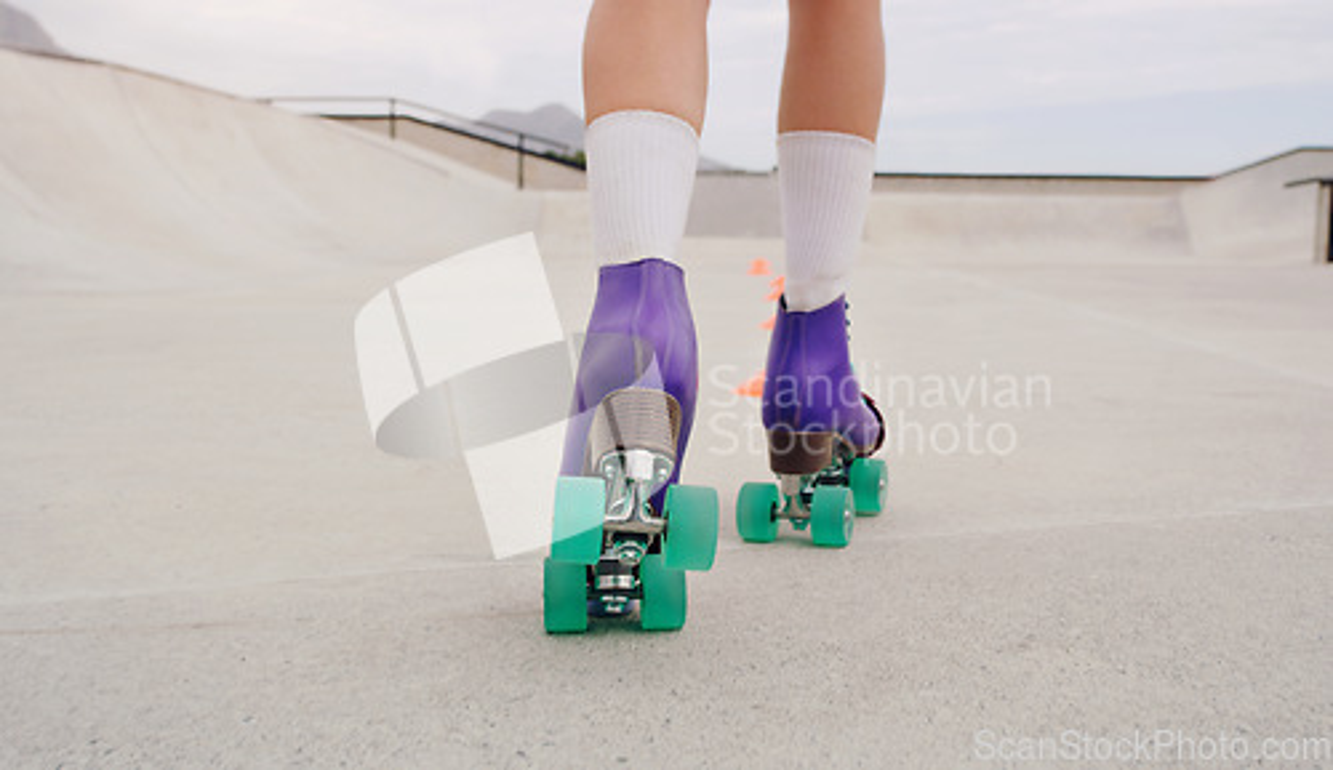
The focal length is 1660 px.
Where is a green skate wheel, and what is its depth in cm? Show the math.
Location: (577, 520)
Endpoints: (577, 563), (579, 478)
Size in the image = sqrt((579 - 577)^2 + (563 - 478)^2) = 85 px
Actual size ≈ 5.8 cm
Distance from the camera = focal length * actual size / size in the image = 1660 * 5.8 / 85 = 113.3 cm
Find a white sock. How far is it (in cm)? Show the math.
Location: (822, 211)
Endpoints: (814, 307), (830, 131)
Size in the image = sqrt((830 - 814)^2 + (307 - 131)^2) = 177 px
Actual size ≈ 16.7 cm
Distance from the camera = focal length * actual size / size in the image = 1660 * 16.7 / 177 = 156.6 cm
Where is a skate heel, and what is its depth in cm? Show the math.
Location: (635, 424)
Endpoints: (590, 432), (678, 416)
Size in the image = sqrt((678 - 590)^2 + (432 - 416)^2) = 89 px
Actual size ≈ 6.5 cm
Distance from the camera = focal length * actual size / size in the image = 1660 * 6.5 / 89 = 121.2 cm
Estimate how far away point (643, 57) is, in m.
1.291
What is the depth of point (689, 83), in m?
1.313
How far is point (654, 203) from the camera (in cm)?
129.5
